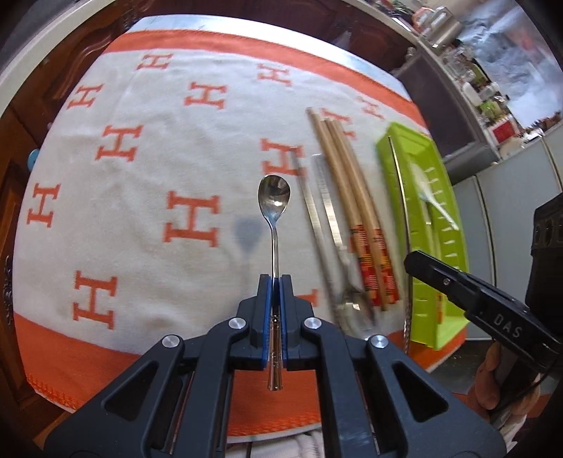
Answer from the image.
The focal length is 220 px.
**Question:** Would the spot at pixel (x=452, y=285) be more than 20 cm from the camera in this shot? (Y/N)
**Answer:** N

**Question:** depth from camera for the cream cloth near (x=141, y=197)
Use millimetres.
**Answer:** 160 mm

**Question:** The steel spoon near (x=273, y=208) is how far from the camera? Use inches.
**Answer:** 5.6 in

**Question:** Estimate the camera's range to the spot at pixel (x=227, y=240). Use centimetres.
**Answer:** 17.6 cm

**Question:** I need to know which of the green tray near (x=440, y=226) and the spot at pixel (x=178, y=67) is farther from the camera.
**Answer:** The green tray near (x=440, y=226)

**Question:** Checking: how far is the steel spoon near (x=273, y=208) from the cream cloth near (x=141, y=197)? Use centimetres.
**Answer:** 11.6 cm

